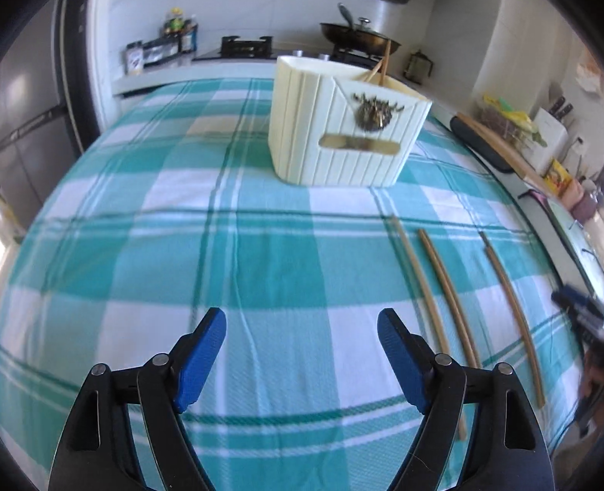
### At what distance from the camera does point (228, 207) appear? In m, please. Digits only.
0.215

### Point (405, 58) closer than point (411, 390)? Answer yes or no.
No.

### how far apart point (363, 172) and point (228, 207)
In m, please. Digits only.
0.150

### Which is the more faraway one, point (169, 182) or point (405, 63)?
point (405, 63)

